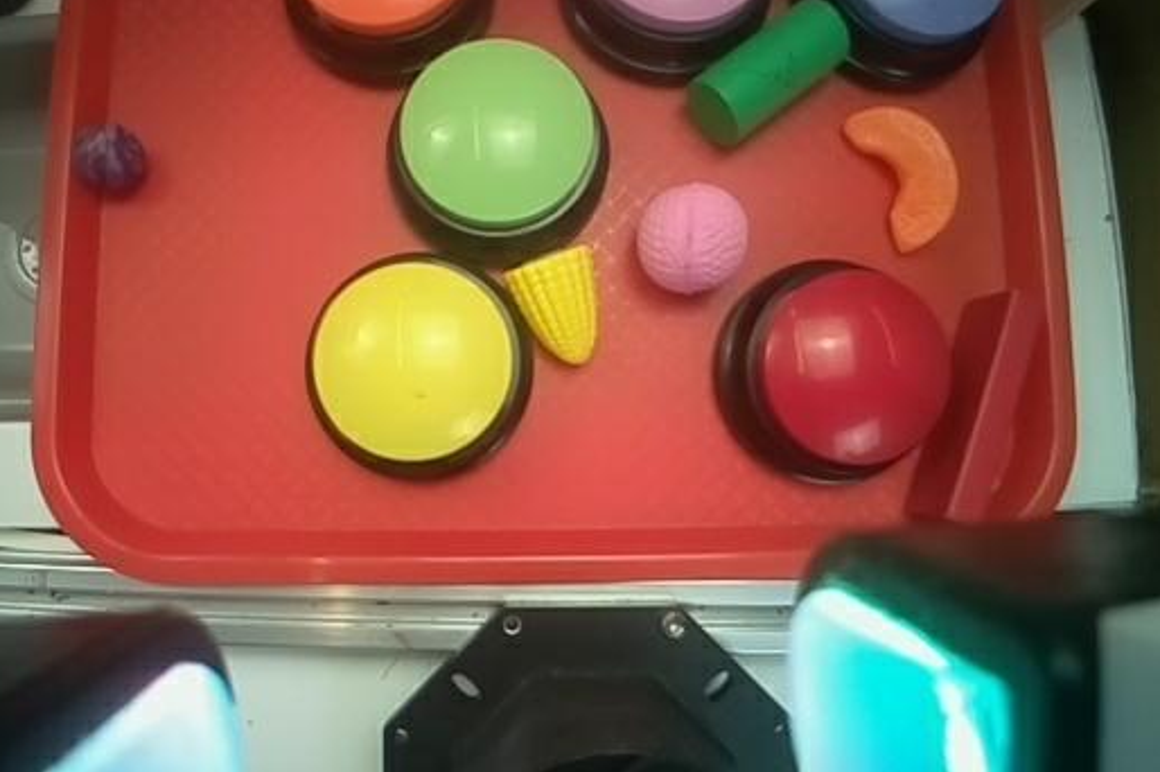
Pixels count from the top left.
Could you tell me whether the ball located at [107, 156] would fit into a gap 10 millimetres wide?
Nope.
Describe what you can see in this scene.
A red tray holds several colorful dome-shaped push buttons with black bases, along with small items such as toy food pieces, balls and blocks. The tray rests on a light surface with a metal rail along its near side. Parts of a gripper show at the bottom of the view.
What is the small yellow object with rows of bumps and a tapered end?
It looks like a toy piece of corn on the cob.
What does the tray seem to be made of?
Molded plastic
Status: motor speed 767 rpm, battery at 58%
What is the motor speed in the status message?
767 rpm
